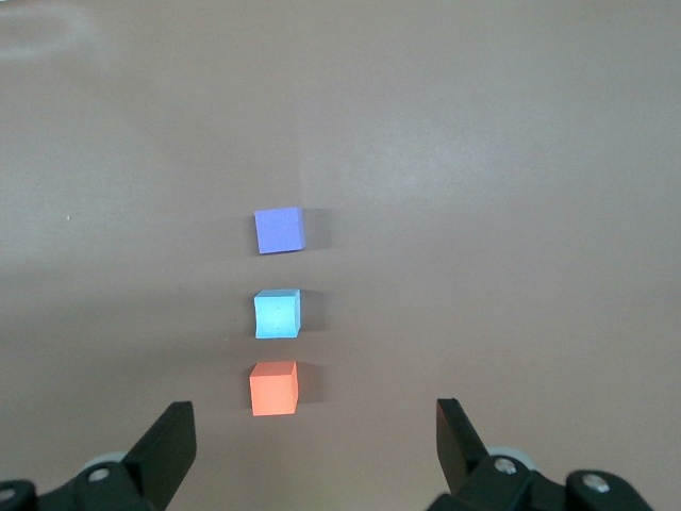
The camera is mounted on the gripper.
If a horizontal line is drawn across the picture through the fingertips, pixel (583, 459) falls below it.
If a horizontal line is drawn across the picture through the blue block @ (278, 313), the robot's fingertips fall below it.
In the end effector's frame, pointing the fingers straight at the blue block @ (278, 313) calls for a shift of 0.079 m left and 0.071 m down.
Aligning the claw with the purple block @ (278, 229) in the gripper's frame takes 0.076 m left and 0.050 m up.
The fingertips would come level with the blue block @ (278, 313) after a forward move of 0.425 m.
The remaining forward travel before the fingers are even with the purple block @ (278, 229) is 0.422 m.
